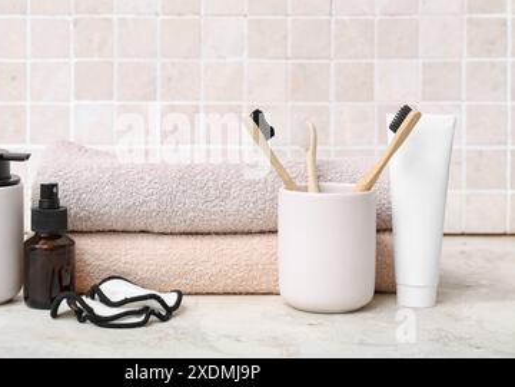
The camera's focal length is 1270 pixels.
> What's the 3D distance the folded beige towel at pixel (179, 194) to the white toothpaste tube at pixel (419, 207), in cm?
20.5
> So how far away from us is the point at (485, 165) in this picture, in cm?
142.8
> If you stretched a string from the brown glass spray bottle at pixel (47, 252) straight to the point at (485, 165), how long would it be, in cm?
58.8
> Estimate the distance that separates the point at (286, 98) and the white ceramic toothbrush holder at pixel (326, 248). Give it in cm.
40.9
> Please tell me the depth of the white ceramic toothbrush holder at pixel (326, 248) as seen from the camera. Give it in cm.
102.8
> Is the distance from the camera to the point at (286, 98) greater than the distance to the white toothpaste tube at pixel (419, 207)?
Yes
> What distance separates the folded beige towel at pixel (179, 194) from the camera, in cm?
109.7
